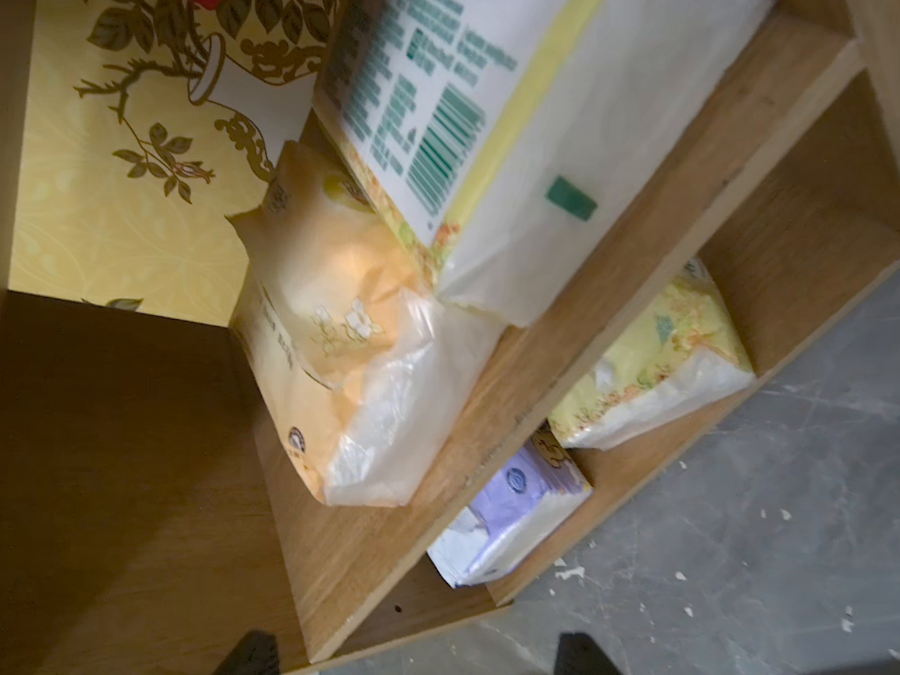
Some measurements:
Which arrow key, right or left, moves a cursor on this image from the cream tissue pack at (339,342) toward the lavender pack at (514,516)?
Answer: right
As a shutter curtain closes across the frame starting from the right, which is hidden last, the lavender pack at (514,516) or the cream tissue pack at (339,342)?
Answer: the cream tissue pack
